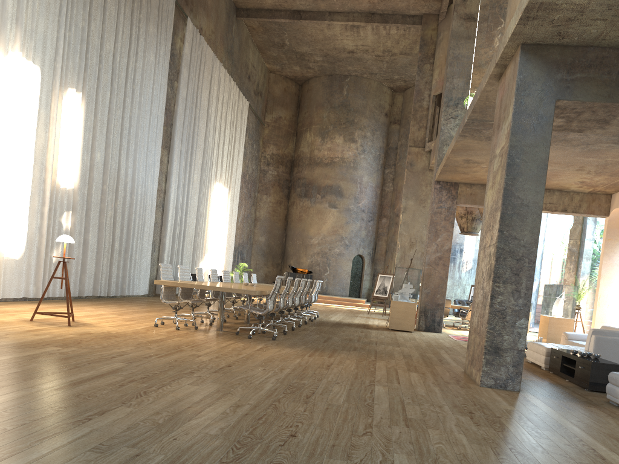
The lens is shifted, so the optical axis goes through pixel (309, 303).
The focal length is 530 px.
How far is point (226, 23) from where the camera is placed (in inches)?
800

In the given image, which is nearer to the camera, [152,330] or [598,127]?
[598,127]

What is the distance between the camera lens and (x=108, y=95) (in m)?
12.4

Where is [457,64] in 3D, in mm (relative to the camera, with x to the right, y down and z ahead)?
(3732, -6010, 13360)

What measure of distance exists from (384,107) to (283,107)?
5364 millimetres

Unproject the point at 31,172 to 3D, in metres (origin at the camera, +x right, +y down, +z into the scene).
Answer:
(-5.24, -2.48, 10.03)

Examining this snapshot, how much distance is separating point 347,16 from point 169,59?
344 inches

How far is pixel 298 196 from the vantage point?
28.2 metres

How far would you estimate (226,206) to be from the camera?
73.8 ft

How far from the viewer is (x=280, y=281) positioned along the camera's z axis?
8.67 meters

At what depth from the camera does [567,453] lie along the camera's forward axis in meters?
3.66

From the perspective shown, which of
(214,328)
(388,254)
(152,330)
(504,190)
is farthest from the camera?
(388,254)

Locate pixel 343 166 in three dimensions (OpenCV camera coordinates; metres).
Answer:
(1.75, -7.03, 27.18)

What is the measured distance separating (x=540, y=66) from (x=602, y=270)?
8.82 m

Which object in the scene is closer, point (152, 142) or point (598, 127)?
point (598, 127)

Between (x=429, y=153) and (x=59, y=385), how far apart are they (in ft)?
61.0

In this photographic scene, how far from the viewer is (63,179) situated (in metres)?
11.1

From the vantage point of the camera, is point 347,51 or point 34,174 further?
point 347,51

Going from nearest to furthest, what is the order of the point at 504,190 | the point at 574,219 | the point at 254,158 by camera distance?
the point at 504,190 → the point at 574,219 → the point at 254,158

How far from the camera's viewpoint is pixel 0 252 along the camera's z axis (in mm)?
9445

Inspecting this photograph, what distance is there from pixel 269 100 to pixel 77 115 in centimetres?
1811

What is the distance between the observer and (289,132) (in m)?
28.7

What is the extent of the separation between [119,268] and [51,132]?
413cm
